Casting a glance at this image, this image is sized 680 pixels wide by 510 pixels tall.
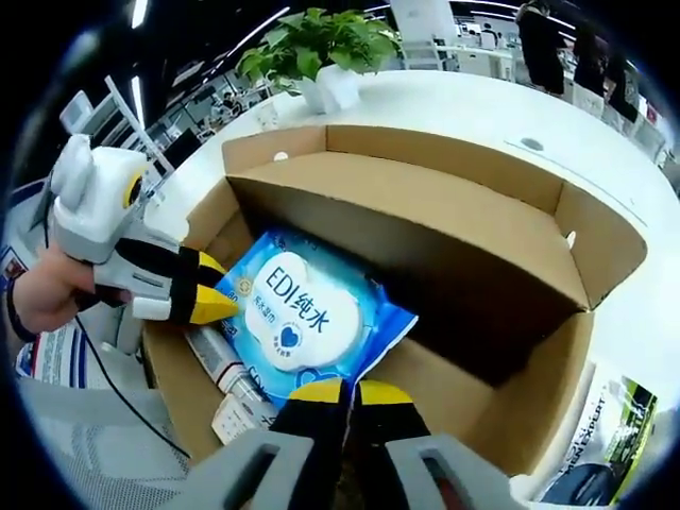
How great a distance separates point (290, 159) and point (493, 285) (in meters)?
0.24

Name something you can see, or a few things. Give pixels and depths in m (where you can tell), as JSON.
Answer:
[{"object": "potted plant", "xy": [320, 48]}, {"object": "pack", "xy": [303, 320], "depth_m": 0.144}]

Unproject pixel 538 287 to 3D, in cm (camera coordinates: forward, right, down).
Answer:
(6.4, 7.3, 0.6)

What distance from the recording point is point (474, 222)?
0.10m

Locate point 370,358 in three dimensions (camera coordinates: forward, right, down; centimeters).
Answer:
(11.4, 1.1, 4.6)

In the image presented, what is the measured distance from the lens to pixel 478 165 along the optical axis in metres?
0.17

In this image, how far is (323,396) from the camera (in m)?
0.09

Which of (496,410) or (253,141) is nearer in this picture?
(496,410)

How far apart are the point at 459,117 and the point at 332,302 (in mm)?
405

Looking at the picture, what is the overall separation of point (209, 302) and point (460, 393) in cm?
19.1

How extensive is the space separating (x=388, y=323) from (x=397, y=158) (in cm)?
19.2

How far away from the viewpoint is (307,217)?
0.496 ft

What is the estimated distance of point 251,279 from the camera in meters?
0.18

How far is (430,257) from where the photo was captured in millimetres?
100

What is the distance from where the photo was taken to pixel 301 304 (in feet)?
0.49

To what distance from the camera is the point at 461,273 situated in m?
0.09

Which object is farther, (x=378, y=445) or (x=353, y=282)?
(x=353, y=282)

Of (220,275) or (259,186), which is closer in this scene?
(259,186)
